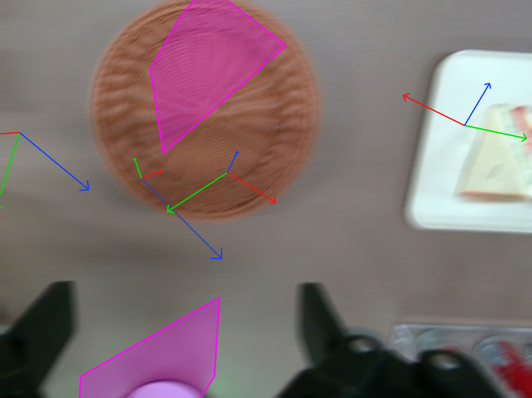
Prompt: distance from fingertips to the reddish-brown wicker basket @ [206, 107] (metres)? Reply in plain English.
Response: The straight-line distance between the gripper tips and the reddish-brown wicker basket @ [206, 107] is 0.391m.

